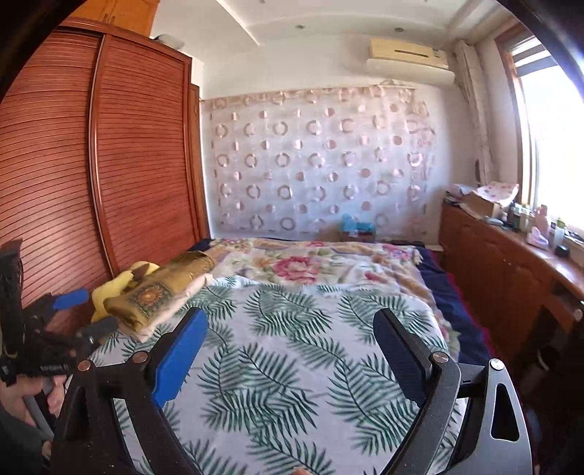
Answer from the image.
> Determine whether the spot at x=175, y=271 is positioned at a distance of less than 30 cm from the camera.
No
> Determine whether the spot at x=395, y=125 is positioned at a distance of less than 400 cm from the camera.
Yes
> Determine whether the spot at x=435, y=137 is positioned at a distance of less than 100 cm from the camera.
No
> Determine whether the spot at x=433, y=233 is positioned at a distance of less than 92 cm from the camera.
No
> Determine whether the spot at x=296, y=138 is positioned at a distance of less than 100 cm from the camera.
No
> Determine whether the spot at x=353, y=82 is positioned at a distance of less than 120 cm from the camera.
No
